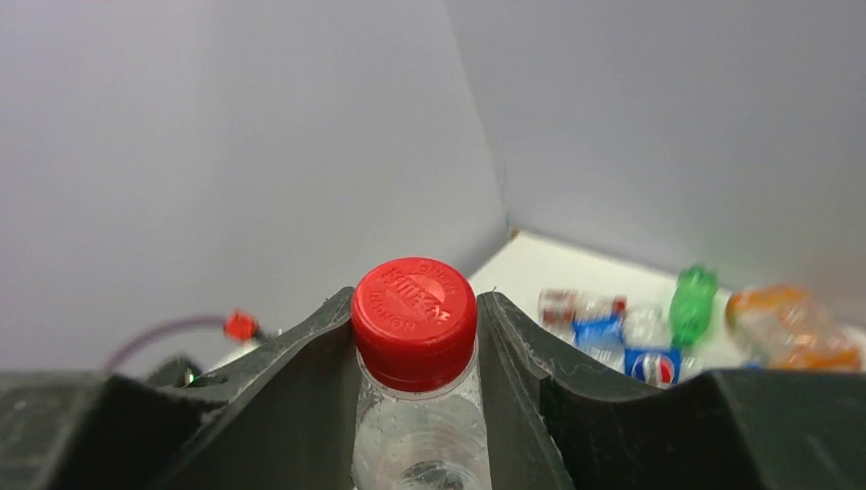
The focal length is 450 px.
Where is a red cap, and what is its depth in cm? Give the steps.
Pixel: (413, 301)
Opposite edges: (414, 257), (414, 391)
Apparent span = 391 - 257 = 134 px
Physical span ≈ 3.5 cm
Depth = focal length · physical span / apparent span = 450 · 3.5 / 134 = 11.8 cm
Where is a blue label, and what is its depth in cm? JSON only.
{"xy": [651, 362], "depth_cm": 63.1}
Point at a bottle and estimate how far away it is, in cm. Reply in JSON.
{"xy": [695, 283], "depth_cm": 71.3}
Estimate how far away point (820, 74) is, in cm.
50.6
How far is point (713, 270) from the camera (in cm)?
75.2
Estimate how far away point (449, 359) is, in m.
0.109
